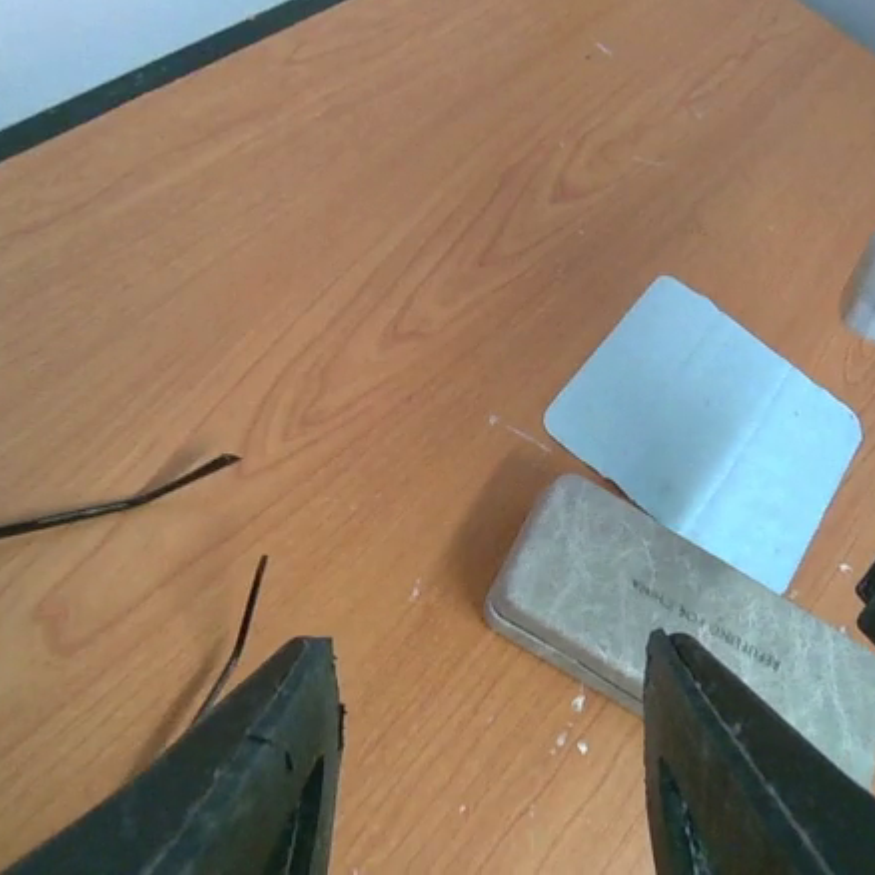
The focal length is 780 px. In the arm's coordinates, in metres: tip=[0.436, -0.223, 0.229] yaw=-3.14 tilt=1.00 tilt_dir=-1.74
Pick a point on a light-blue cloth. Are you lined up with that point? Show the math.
Light-blue cloth: at (706, 426)
Where the gripper would land if lowered straight down: (333, 806)
Gap right in the image ≈ 0.171 m
Gap up in the image ≈ 0.177 m
Image right, in the arm's axes = (cos(yaw), sin(yaw)) = (cos(-3.14), sin(-3.14)) = (-1.000, -0.002)
Image up, in the arm's axes = (-sin(yaw), cos(yaw)) = (0.002, -1.000)
Move = gap right × image right + gap up × image up = 0.171 × (-1.000, -0.002) + 0.177 × (0.002, -1.000) = (-0.171, -0.177) m
Target = tip + move = (0.436, -0.223) + (-0.171, -0.177) = (0.265, -0.400) m
Length of the move = √((-0.171)² + (-0.177)²) = 0.246 m
Lined up (within 0.02 m)? 0.246 ≥ 0.02, so no
